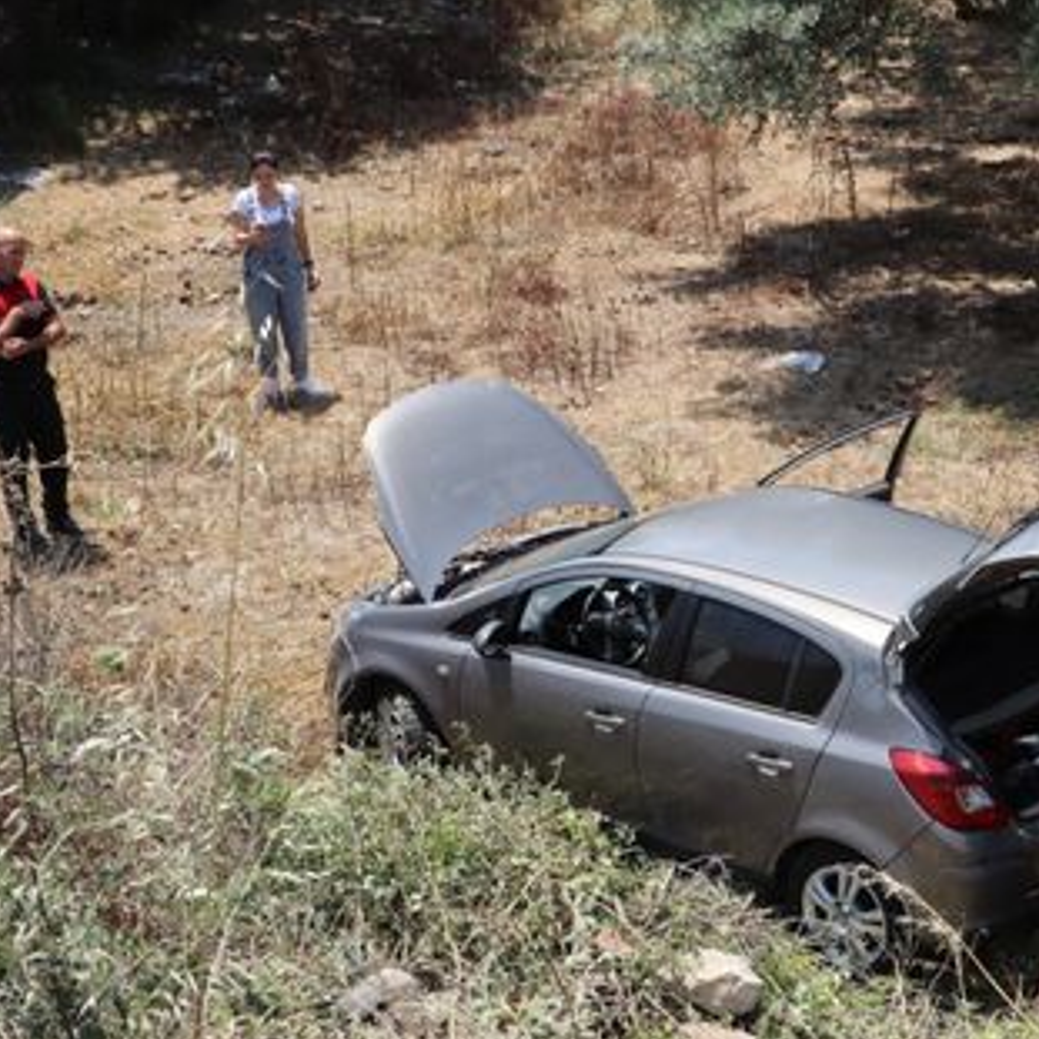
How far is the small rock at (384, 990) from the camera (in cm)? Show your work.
Edge pixels: (336, 1011), (414, 974)
Actual size ≈ 23.4 cm
Size in the image = √((414 - 336)² + (1011 - 974)²) = 86 px
Focal length ≈ 2050 px
Depth = focal length · actual size / size in the image = 2050 · 23.4 / 86 = 557.8 cm
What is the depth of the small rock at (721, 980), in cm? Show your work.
Edge pixels: (678, 985), (766, 985)
Actual size ≈ 24.7 cm
Size in the image = 766 - 678 = 88 px
Depth = focal length · actual size / size in the image = 2050 · 24.7 / 88 = 575.4 cm
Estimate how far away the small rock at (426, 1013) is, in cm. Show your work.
Edge pixels: (386, 1014), (455, 1011)
Actual size ≈ 18.3 cm
Size in the image = √((455 - 386)² + (1014 - 1011)²) = 69 px
Depth = focal length · actual size / size in the image = 2050 · 18.3 / 69 = 543.7 cm
